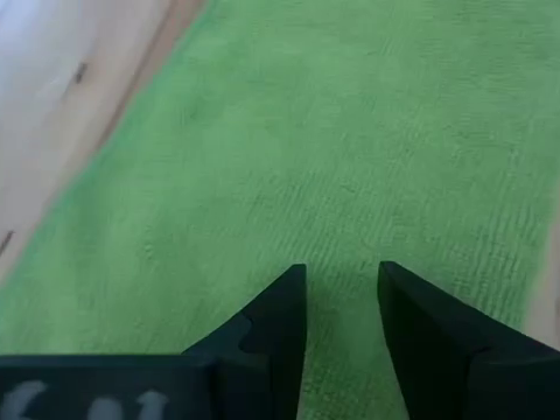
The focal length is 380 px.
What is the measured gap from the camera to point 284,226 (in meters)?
0.134

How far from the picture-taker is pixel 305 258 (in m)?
0.129

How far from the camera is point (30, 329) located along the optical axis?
13.2 cm

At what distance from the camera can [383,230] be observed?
12.8cm

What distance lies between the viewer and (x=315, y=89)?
0.157m

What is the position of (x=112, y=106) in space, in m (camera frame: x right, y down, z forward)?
(-0.073, -0.045, 0.170)

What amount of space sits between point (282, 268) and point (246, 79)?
3.34 inches

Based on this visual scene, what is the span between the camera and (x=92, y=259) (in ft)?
0.459

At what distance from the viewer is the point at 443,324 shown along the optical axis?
65mm

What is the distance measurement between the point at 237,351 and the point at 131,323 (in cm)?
8.3

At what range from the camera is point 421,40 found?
15.9cm

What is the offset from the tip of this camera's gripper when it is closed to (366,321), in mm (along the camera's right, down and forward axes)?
(10, 15, 9)

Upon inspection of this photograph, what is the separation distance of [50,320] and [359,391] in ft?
0.345

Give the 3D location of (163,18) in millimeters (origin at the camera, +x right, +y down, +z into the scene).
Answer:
(-57, -94, 189)

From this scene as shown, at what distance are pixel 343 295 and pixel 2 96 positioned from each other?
0.179m

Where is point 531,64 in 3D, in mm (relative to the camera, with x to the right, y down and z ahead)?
(103, -59, 147)

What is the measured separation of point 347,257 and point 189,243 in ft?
0.184

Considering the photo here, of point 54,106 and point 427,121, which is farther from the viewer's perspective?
point 54,106

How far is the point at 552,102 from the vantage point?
14.0 cm

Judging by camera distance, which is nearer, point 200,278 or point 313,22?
point 200,278

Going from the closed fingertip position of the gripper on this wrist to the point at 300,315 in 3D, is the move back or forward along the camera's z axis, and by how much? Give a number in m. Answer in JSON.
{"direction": "back", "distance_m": 0.024}

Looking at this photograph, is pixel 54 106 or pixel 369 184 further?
pixel 54 106

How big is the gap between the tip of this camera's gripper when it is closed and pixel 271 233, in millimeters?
35

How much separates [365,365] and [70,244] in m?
0.113

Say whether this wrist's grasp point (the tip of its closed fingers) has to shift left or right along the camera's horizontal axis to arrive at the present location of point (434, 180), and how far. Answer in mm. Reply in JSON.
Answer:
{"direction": "right", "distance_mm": 39}
